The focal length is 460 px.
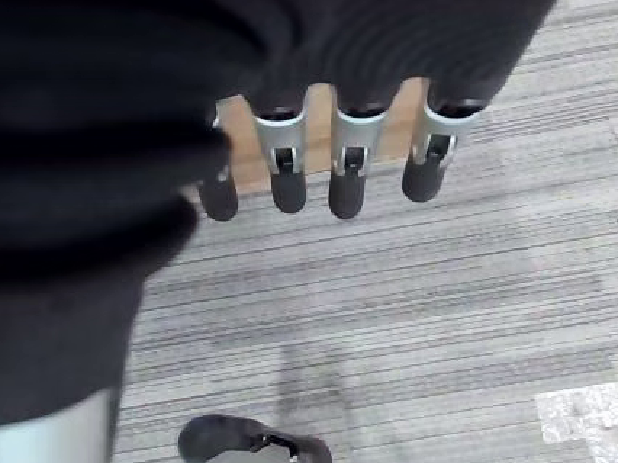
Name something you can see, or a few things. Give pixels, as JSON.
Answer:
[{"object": "floor", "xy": [540, 298]}]

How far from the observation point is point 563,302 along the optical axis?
573mm

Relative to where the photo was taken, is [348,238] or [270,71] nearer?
[270,71]

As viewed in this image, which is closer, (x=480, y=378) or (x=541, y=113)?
(x=480, y=378)

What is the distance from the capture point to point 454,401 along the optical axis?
539 mm

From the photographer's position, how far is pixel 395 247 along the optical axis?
0.616 m

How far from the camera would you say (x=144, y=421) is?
0.538 m

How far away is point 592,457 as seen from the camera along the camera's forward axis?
51.1 cm

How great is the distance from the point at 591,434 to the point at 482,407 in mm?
116

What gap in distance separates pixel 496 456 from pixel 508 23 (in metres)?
0.548

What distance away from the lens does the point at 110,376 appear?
79mm

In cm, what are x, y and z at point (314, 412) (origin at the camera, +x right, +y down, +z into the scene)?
(0.6, 21.6, 53.7)

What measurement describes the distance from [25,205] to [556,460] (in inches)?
23.97

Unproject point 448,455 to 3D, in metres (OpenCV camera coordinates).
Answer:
(0.158, 0.254, 0.520)

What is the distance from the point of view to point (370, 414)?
1.761 ft

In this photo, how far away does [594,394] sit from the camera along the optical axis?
535 mm

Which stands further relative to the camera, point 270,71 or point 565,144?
point 565,144

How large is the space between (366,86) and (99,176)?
0.063 meters
